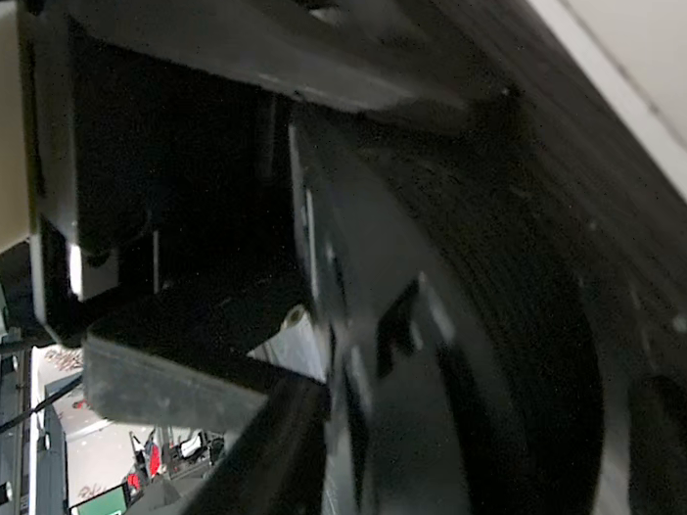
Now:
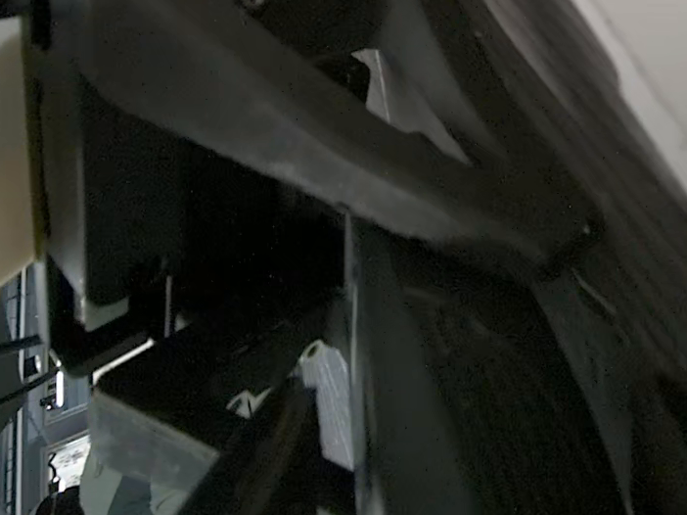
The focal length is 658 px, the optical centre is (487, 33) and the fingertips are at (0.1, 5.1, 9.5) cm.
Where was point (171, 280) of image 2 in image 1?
[158, 236]
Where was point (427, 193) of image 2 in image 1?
[367, 67]
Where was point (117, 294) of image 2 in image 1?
[109, 243]
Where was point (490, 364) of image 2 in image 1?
[439, 185]
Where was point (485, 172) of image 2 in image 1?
[419, 56]
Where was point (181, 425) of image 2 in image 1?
[170, 355]
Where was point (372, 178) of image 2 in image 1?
[319, 60]
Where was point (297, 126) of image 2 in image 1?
[255, 26]
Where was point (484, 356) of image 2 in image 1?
[433, 181]
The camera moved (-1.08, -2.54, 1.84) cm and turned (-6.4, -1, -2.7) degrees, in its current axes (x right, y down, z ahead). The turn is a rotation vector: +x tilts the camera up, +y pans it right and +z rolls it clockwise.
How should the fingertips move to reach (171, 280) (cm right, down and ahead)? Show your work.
Match in image 1: (158, 236)
Lens distortion: small
Corrected for the turn = (158, 236) rotated by (6.4, 1, 2.7) degrees = (173, 142)
Shift in y = 142 - 280 = -138 px
Pixels from centre = 142 - 33 = 109 px
Depth = (focal length * move down - pixels from centre * move ahead) / shift = (658 * (-2.54) - 109 * 1.84) / (-138) = (-1671.32 - 200.56) / (-138) = -1871.88 / (-138) = 13.6 cm
Right of the camera: about -6.5 cm
Down from the camera: about 4.8 cm
Offset = (right, down, depth) - fingertips = (-6.5, 4.8, 13.6) - (0.1, 5.1, 9.5) = (-6.6, -0.3, 4.1) cm
If I closed now, would that point be between the fingertips? no
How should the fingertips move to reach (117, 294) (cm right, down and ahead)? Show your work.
Match in image 1: (109, 243)
Lens distortion: small
Corrected for the turn = (109, 243) rotated by (6.4, 1, 2.7) degrees = (127, 146)
Shift in y = 146 - 294 = -148 px
Pixels from centre = 146 - 33 = 113 px
Depth = (focal length * move down - pixels from centre * move ahead) / shift = (658 * (-2.54) - 113 * 1.84) / (-148) = (-1671.32 - 207.92) / (-148) = -1879.24 / (-148) = 12.7 cm
Right of the camera: about -7.1 cm
Down from the camera: about 4.7 cm
Offset = (right, down, depth) - fingertips = (-7.1, 4.7, 12.7) - (0.1, 5.1, 9.5) = (-7.2, -0.4, 3.2) cm
If I closed now, would that point be between the fingertips? no
